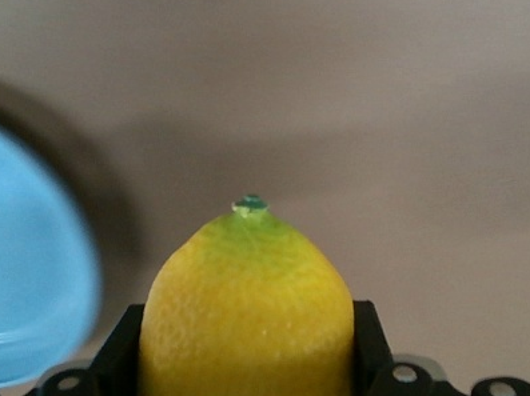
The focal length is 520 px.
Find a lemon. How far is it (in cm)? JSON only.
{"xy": [247, 332], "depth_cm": 11.4}
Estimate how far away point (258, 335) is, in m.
0.114
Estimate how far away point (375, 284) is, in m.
0.292
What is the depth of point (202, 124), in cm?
26.1
